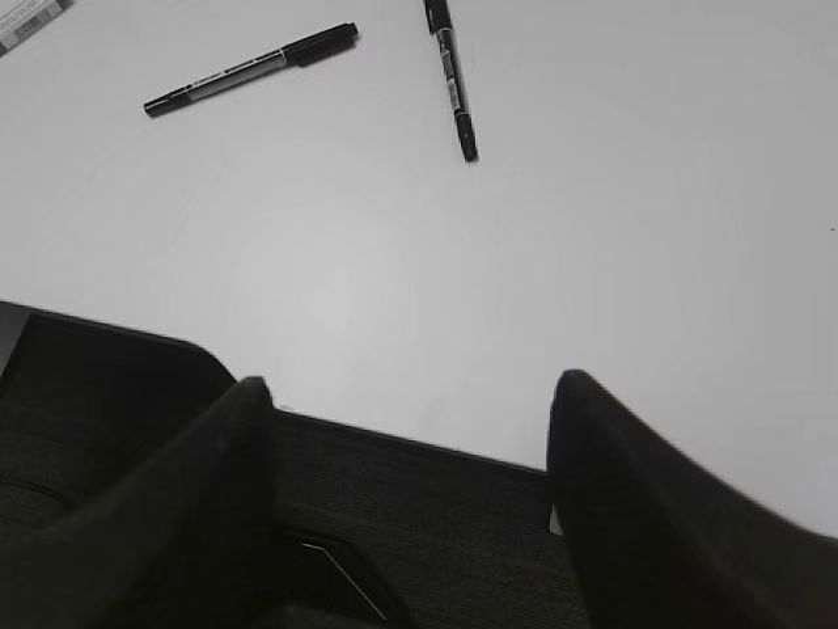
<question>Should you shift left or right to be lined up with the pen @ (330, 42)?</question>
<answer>Left.</answer>
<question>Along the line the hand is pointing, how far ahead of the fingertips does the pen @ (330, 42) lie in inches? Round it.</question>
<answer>13 inches.</answer>
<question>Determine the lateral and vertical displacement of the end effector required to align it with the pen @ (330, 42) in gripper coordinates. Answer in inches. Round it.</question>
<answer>2 inches left and 2 inches up.</answer>
